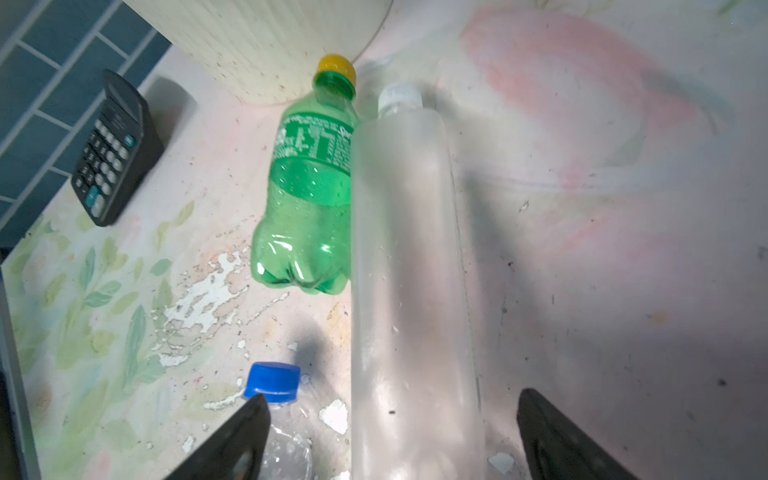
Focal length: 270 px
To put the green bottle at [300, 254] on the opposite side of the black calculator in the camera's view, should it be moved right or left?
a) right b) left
b
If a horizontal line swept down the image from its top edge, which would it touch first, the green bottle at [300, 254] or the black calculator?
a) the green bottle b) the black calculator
b
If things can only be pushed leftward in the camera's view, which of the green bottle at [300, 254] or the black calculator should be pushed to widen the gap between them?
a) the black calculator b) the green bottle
a
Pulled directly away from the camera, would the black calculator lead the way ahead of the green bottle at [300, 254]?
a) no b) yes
b
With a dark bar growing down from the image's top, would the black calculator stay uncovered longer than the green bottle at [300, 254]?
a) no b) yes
a
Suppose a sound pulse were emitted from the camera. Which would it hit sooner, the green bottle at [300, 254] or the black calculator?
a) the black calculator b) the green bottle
b
